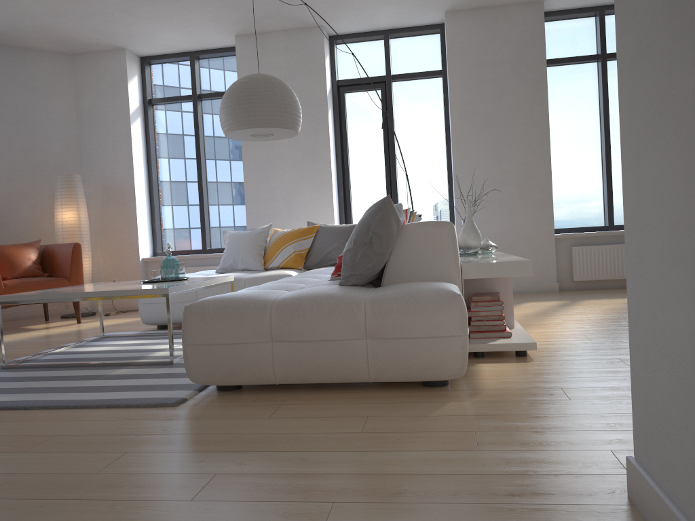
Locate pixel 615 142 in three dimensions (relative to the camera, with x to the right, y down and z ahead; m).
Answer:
(2.92, -1.29, 6.54)

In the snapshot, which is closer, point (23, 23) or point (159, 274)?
point (159, 274)

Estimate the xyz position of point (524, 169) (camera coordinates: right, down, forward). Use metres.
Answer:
(1.84, -0.95, 6.25)

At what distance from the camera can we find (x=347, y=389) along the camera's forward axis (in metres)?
2.64

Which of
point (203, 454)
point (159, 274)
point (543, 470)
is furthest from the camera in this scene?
point (159, 274)

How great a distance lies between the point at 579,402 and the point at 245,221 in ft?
18.0

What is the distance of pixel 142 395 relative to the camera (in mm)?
2696

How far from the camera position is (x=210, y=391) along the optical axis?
2742mm

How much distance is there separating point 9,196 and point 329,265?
12.4 feet

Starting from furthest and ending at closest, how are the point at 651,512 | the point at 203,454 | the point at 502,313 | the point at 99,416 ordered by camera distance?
1. the point at 502,313
2. the point at 99,416
3. the point at 203,454
4. the point at 651,512

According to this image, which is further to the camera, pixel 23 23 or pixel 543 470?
pixel 23 23

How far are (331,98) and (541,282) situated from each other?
3.06 meters

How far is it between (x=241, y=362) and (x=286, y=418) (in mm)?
463

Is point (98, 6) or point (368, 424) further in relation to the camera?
point (98, 6)

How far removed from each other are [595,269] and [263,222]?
141 inches

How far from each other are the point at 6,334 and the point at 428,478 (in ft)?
16.2

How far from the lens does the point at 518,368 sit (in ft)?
9.34

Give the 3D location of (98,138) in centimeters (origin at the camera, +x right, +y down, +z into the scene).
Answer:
(-287, -141, 695)

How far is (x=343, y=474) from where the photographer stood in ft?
5.49

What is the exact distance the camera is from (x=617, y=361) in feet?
9.41

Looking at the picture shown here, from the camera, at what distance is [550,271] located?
625 centimetres

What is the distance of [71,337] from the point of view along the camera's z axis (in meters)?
4.89

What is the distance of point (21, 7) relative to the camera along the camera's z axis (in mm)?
5591
